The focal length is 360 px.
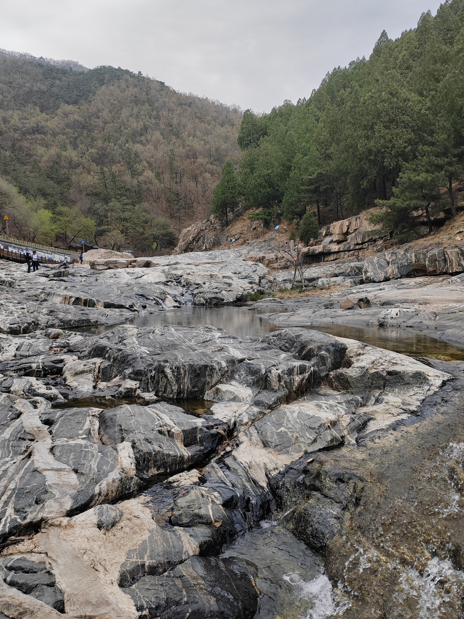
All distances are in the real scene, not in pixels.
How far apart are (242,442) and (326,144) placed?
3907 centimetres

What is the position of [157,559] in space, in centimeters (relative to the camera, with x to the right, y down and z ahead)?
(-66, 220, 316)

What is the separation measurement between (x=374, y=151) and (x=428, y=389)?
27.8m

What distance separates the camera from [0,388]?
22.7 feet

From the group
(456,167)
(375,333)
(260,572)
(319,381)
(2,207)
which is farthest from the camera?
(2,207)

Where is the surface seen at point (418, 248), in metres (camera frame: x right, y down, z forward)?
(12.24, -3.98, 23.41)

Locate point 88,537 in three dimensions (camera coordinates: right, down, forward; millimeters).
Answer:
(-1325, 2105, 3321)

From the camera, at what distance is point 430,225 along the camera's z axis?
25.6 metres

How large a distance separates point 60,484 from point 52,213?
68133mm

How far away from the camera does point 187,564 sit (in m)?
3.17

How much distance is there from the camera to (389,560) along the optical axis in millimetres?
3182

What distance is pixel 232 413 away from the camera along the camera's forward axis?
5929 mm

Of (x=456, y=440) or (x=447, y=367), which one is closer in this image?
(x=456, y=440)

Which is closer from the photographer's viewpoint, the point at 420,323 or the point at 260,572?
the point at 260,572

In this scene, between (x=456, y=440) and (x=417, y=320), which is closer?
(x=456, y=440)

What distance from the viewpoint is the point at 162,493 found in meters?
4.24

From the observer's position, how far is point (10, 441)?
4.66m

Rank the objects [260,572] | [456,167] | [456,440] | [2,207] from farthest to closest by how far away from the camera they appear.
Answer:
[2,207], [456,167], [456,440], [260,572]

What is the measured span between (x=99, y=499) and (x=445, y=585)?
334 centimetres

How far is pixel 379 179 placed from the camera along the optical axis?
34.6 m

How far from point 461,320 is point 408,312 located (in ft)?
7.45

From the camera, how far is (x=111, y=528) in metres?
3.46

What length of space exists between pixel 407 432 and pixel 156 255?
6154 centimetres
